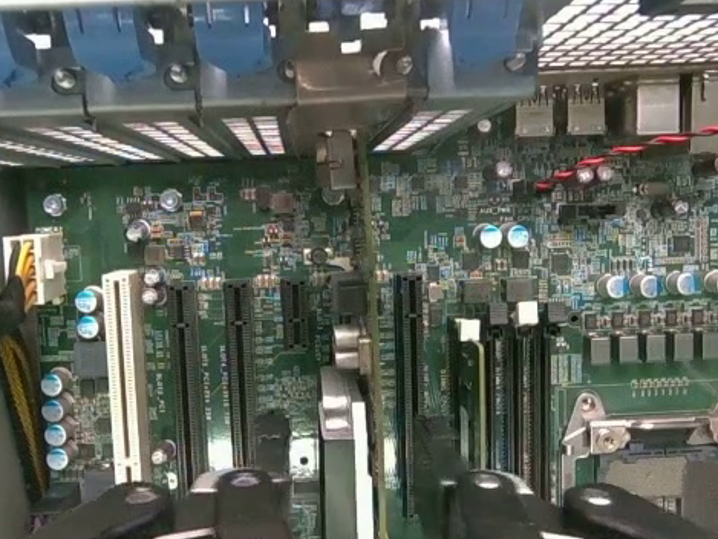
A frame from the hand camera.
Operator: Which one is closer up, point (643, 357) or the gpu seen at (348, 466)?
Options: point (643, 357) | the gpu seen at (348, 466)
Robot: the gpu seen at (348, 466)
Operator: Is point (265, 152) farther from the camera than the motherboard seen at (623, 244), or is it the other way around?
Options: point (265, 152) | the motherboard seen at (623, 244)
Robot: the motherboard seen at (623, 244)
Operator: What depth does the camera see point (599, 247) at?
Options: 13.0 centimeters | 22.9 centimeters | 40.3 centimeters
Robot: 22.9 centimeters
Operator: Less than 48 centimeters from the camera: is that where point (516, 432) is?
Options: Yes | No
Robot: Yes
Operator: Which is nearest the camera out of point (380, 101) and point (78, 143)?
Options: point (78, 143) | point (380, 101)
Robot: point (380, 101)
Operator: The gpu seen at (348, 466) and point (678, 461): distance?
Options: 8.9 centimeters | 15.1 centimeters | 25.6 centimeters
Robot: 15.1 centimeters
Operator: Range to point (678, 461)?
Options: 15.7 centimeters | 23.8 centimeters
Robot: 23.8 centimeters
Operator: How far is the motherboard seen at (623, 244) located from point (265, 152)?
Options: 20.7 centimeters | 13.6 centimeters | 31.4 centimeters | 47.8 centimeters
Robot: 13.6 centimeters
